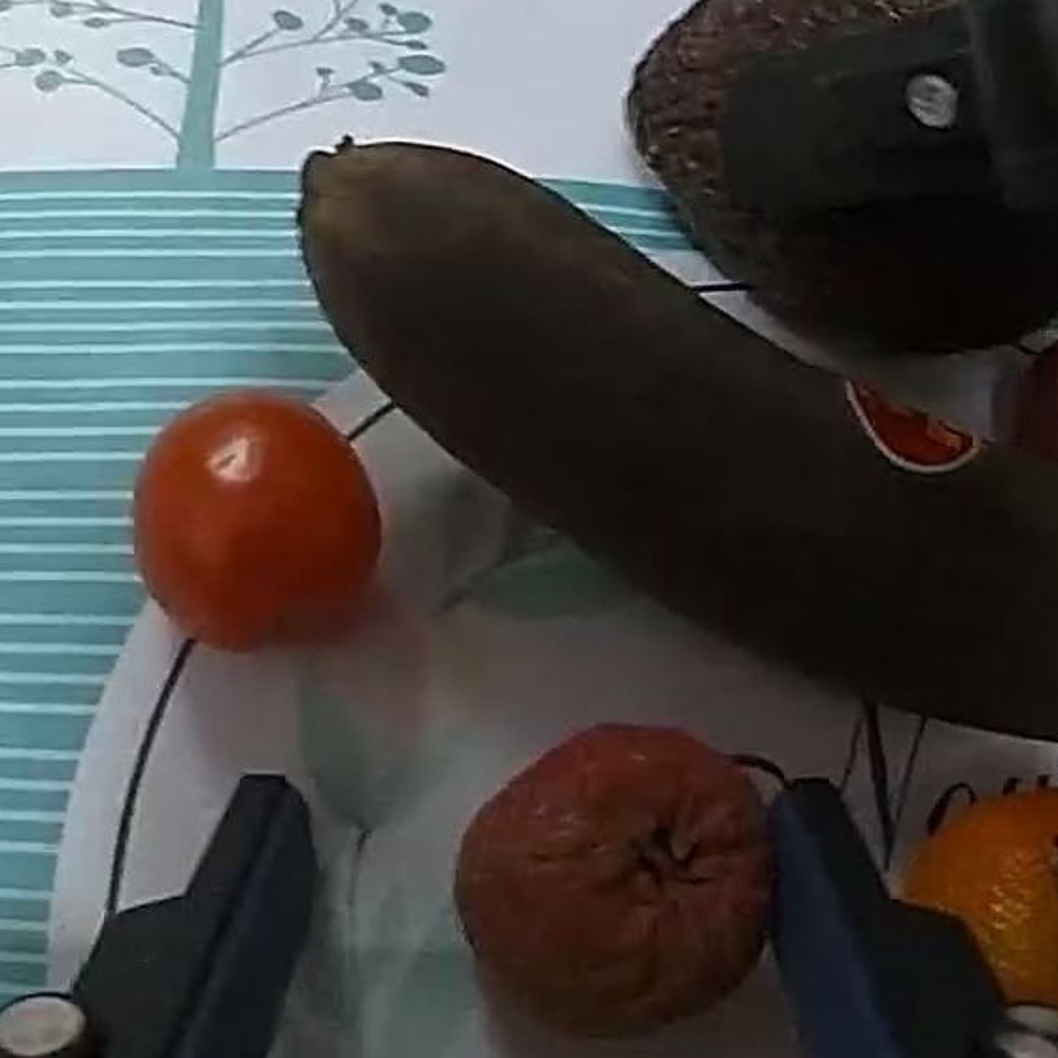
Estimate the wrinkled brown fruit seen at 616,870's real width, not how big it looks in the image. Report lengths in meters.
0.031 m
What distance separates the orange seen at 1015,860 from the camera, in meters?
0.109 m
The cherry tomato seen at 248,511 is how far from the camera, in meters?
0.117 m
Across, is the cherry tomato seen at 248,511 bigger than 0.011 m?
yep
